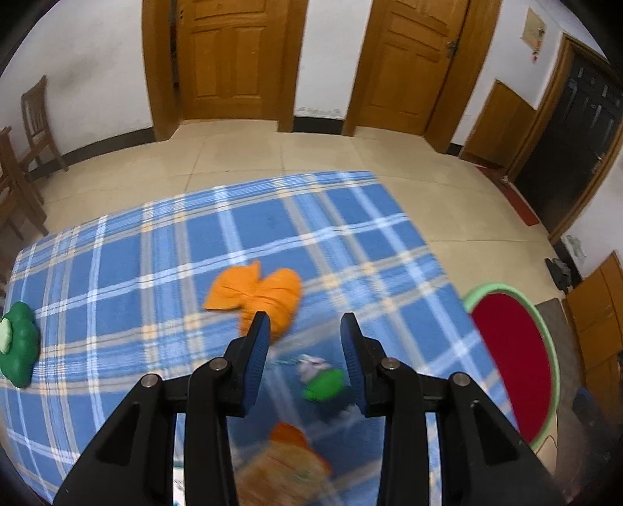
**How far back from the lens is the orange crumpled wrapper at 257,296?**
15.6 cm

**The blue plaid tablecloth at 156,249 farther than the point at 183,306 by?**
2.6 cm

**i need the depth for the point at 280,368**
15.1 cm

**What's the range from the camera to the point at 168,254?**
19.1 cm

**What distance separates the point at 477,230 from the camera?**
116.6 cm

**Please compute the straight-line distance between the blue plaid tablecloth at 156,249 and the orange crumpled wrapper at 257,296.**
12.0 cm

